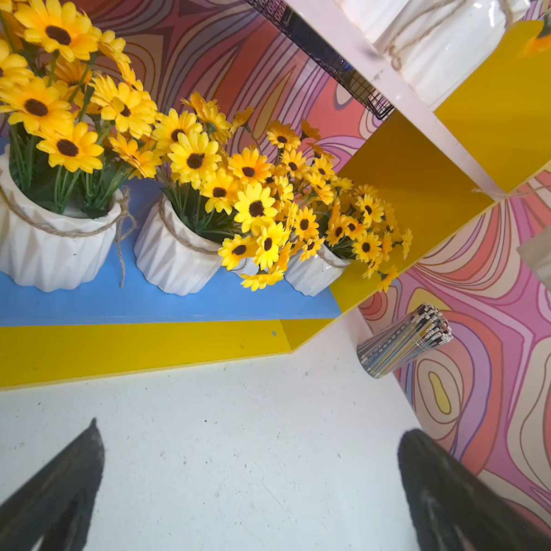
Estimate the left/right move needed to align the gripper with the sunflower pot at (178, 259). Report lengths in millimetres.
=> left: 67 millimetres
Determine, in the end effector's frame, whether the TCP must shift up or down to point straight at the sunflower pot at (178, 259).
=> down
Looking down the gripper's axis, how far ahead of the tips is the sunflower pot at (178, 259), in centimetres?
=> about 20.5 centimetres
